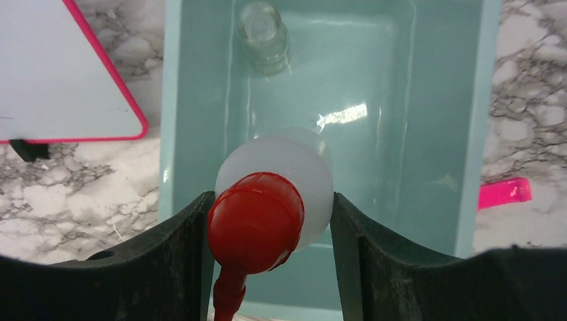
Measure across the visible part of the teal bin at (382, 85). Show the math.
Actual size ≈ 21.3 cm
Edge pixels: (162, 112), (485, 128)
Size in pixels = √((485 − 162)² + (128 − 112)²) = 323 px
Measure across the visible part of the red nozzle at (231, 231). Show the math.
Actual size ≈ 2.9 cm
Edge pixels: (210, 211), (272, 269)
Size in pixels = √((272 − 210)² + (269 − 211)²) = 85 px
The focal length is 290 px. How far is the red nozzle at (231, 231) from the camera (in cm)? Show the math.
Depth = focal length × actual size / size in pixels = 290 × 2.9 / 85 = 9.9 cm
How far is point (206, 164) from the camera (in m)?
0.258
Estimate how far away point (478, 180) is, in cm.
18.6
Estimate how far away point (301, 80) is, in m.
0.327
